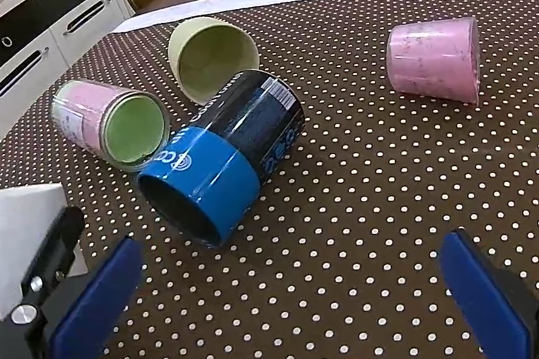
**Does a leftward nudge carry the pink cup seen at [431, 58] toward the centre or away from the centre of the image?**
toward the centre

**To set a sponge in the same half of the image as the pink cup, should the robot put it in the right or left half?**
right

